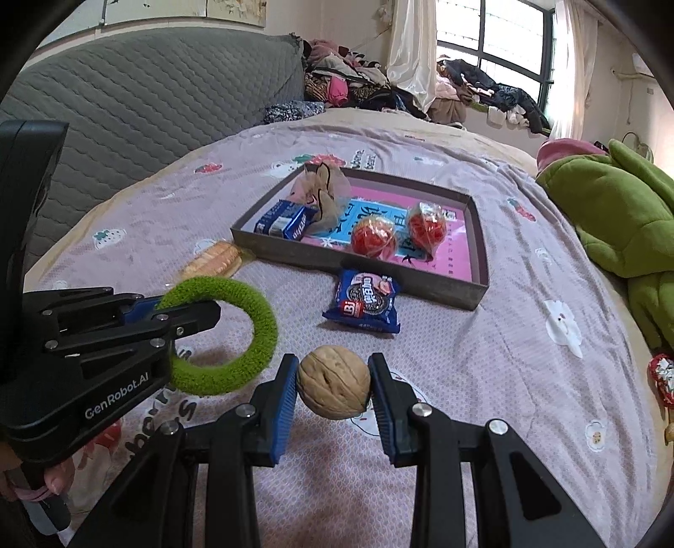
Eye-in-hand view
Q1. What's the distance to the surface at [391, 474] from the camera position? Answer in a sentence.
A1. The surface at [391, 474] has a depth from the camera of 0.138 m.

Q2. Tell me: the surface at [458, 145] or the surface at [167, 377], which is nearer the camera? Answer in a sentence.
A2. Comparing the surface at [458, 145] and the surface at [167, 377], the smaller distance from the camera belongs to the surface at [167, 377].

Q3. Of the two, the surface at [367, 104] and the surface at [403, 139], which is closest to the camera? Answer in a sentence.
A3. From the camera's viewpoint, the closer of the surface at [367, 104] and the surface at [403, 139] is the surface at [403, 139].

Q4. Camera-to-surface at [200, 129] range? Use a full sentence.
A4. The camera's distance to the surface at [200, 129] comes out to 0.715 m.

Q5. Distance, the surface at [367, 104] to the surface at [458, 145]? Answer in a sentence.
A5. The 3D distance between the surface at [367, 104] and the surface at [458, 145] comes to 0.956 m.

